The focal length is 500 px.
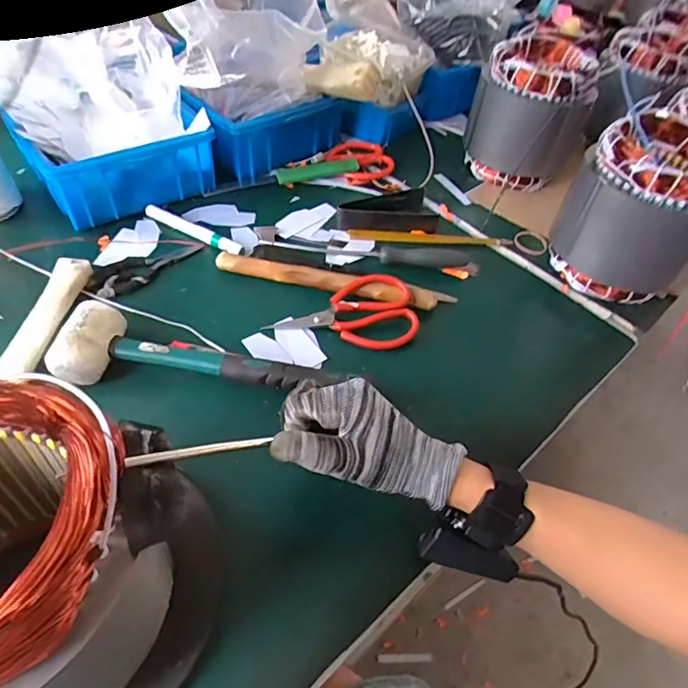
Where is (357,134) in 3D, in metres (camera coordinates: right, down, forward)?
(0.021, -0.330, 0.783)

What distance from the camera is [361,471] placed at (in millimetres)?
338

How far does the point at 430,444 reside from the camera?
36.3 centimetres

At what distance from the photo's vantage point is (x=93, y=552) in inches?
8.91

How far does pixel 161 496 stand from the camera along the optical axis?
253 mm

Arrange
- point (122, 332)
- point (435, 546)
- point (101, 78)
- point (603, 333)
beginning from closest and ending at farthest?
point (435, 546) < point (122, 332) < point (603, 333) < point (101, 78)

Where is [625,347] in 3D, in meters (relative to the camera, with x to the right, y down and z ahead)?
(0.312, 0.004, 0.550)

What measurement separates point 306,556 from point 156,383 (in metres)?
0.21

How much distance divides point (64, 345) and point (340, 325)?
0.26 metres

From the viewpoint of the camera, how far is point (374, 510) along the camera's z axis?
1.316ft

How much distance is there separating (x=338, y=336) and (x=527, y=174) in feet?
1.33

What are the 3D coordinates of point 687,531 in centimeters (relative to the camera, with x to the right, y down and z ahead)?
(118.3, 64.5, 170.9)

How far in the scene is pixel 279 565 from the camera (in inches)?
15.69

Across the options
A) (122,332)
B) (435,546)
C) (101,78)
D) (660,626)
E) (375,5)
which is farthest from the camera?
(375,5)

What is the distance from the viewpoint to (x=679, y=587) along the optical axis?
0.30 m

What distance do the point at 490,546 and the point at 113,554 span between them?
24.9cm

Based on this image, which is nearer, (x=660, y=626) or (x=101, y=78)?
(x=660, y=626)

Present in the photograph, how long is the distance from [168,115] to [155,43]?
82 millimetres

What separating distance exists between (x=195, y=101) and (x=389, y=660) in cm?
101.1

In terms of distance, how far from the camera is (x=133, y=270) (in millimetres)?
551

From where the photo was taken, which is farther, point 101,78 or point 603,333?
point 101,78

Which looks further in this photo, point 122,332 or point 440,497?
point 122,332

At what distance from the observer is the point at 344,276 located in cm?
54.6
